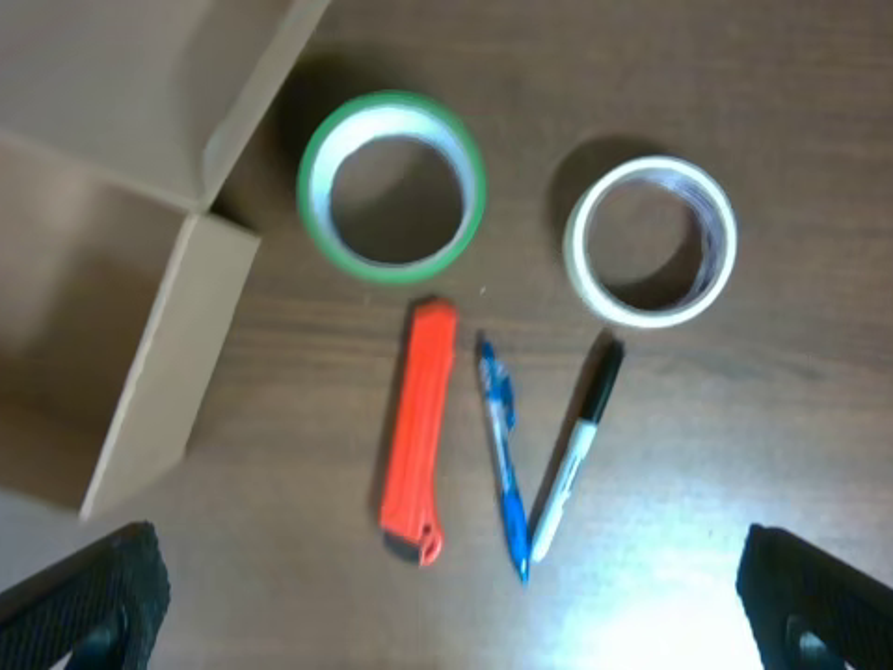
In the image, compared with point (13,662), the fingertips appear higher.
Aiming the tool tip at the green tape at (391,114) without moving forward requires 3.5 cm to the left and 4.6 cm up.
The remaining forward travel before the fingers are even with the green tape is 24.5 cm.
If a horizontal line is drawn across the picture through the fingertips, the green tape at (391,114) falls above it.
